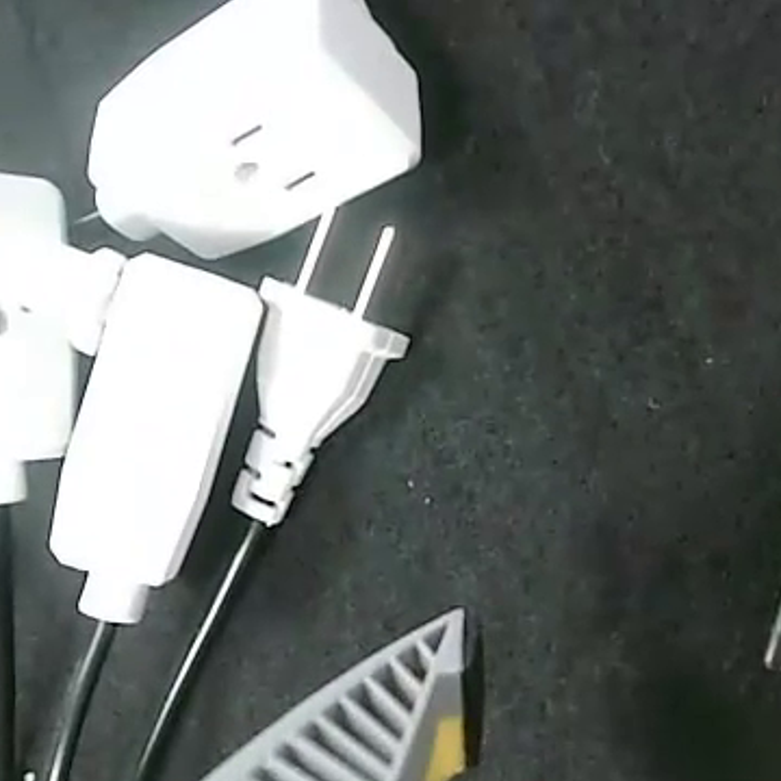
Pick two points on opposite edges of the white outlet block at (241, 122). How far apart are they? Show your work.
True span ≈ 5.7 cm
Edges: (95, 197), (392, 45)
Span in pixels = √((392 - 95)² + (197 - 45)²) = 334 px
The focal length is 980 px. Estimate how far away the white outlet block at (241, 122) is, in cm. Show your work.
Distance = focal length · true span / span in pixels = 980 · 5.7 / 334 = 16.7 cm
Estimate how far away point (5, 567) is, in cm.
19.6
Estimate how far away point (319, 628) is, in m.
0.169
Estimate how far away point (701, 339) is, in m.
0.149
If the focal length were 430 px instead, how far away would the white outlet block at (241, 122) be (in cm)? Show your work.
Distance = focal length · true span / span in pixels = 430 · 5.7 / 334 = 7.3 cm
